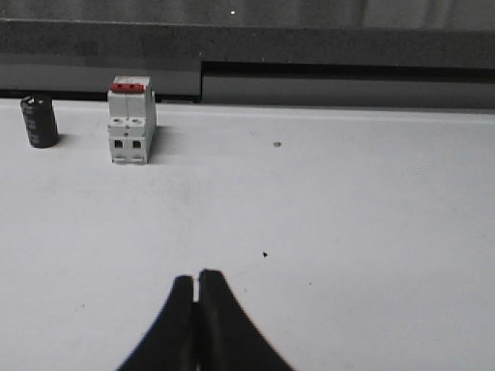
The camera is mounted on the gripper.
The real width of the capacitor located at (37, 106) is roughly 2.9 cm.
